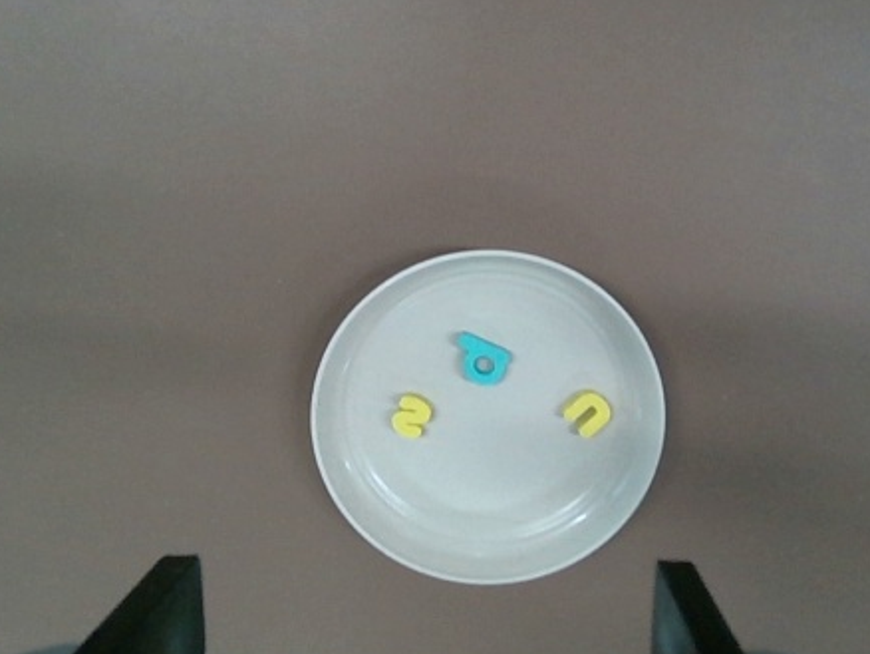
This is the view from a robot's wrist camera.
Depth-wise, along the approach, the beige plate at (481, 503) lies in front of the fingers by 28.9 centimetres.
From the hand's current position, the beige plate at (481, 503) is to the right.
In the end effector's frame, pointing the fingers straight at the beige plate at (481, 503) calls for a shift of 1.1 centimetres to the right and 9.9 centimetres down.
